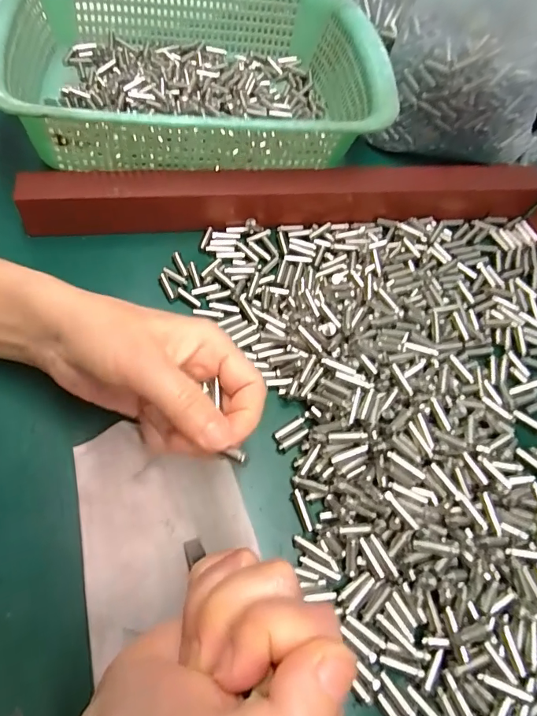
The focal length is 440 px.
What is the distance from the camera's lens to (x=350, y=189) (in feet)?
1.094

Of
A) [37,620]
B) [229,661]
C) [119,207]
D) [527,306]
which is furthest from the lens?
[527,306]

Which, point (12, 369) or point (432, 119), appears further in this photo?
point (432, 119)

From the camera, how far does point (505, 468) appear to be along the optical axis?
10.91 inches

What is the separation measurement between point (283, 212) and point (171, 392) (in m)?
0.211

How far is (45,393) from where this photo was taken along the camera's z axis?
0.248 metres

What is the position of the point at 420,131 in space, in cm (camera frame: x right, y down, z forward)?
(12.4, -19.2, 36.6)

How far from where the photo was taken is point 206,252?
0.315m

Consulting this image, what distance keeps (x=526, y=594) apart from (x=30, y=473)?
0.265m

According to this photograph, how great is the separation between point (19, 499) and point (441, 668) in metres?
0.222

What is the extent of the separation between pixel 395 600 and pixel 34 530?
0.609 feet

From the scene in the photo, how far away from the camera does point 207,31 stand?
393 mm

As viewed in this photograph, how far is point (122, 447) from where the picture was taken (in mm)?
243

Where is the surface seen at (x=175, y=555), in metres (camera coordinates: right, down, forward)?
(-0.051, 0.099, 0.231)

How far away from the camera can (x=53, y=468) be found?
235mm

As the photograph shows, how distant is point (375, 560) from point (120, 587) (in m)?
0.128

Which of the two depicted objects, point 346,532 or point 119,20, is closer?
point 346,532

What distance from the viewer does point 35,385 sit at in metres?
0.248

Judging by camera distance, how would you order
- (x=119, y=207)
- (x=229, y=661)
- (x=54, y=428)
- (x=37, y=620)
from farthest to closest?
1. (x=119, y=207)
2. (x=54, y=428)
3. (x=37, y=620)
4. (x=229, y=661)

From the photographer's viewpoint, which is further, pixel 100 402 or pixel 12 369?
pixel 12 369

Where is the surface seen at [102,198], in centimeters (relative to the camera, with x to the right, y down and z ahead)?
(-11.5, -10.9, 27.6)

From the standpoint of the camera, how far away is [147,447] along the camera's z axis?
0.809 feet
